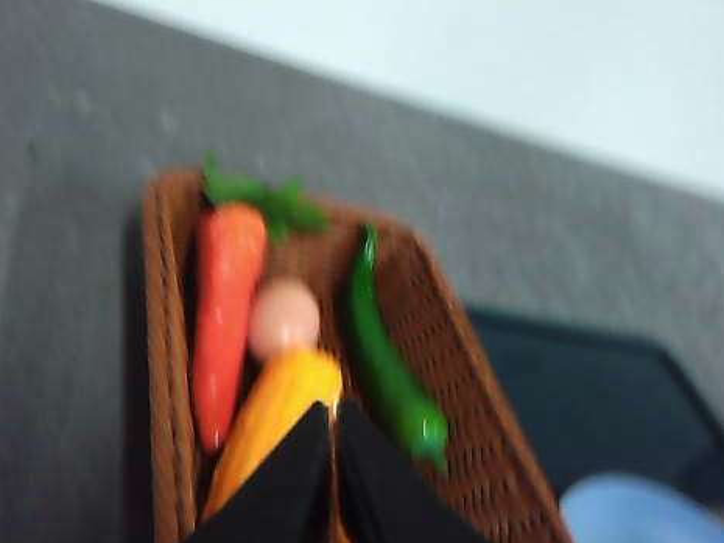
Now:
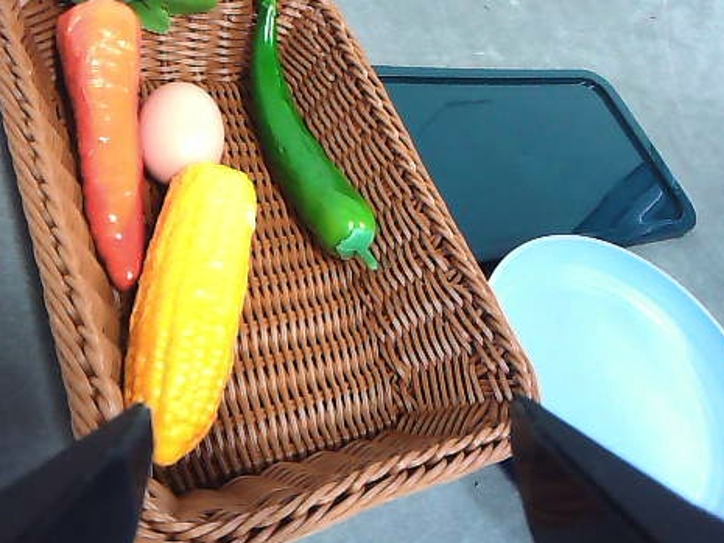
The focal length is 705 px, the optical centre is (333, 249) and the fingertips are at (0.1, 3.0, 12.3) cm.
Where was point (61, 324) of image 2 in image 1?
[161, 459]
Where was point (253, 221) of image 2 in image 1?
[335, 406]
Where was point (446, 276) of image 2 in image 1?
[515, 493]
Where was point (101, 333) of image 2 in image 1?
[191, 476]
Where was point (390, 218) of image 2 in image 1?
[462, 431]
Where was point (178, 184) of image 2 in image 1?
[275, 363]
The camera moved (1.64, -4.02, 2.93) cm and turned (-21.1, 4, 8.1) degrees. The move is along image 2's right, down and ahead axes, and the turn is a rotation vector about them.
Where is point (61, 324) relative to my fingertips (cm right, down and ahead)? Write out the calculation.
Match in image 1: (161, 459)
Lens distortion: small
With the camera's turn undone = (161, 459) rotated by (21.1, -4, -8.1) degrees = (129, 220)
Shift in y = 220 - 324 = -104 px
Pixels from centre = 220 - 249 = -29 px
Depth = (focal length * move down - pixels from centre * move ahead) / shift = (705 * (-4.02) - (-29) * 2.93) / (-104) = (-2834.1 - (-84.97)) / (-104) = -2749.13 / (-104) = 26.4 cm
Right of the camera = (x - centre x) * depth / focal length = (61 - 333) * 26.4 / 705 = -10.2 cm
Down from the camera = (y - centre y) * depth / focal length = (324 - 249) * 26.4 / 705 = 2.8 cm
From the fingertips = (right, down, depth) - fingertips = (-10.2, 2.8, 26.4) - (0.1, 3.0, 12.3) = (-10.3, -0.2, 14.1) cm
Between the fingers? no
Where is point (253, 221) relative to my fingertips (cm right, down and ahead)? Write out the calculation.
Match in image 1: (335, 406)
Lens distortion: small
With the camera's turn undone = (335, 406) rotated by (21.1, -4, -8.1) degrees = (289, 146)
Shift in y = 146 - 221 = -75 px
Pixels from centre = 146 - 249 = -103 px
Depth = (focal length * move down - pixels from centre * move ahead) / shift = (705 * (-4.02) - (-103) * 2.93) / (-75) = (-2834.1 - (-301.79)) / (-75) = -2532.31 / (-75) = 33.8 cm
Right of the camera = (x - centre x) * depth / focal length = (253 - 333) * 33.8 / 705 = -3.8 cm
Down from the camera = (y - centre y) * depth / focal length = (221 - 249) * 33.8 / 705 = -1.3 cm
From the fingertips = (right, down, depth) - fingertips = (-3.8, -1.3, 33.8) - (0.1, 3.0, 12.3) = (-3.9, -4.3, 21.5) cm
Between the fingers? no
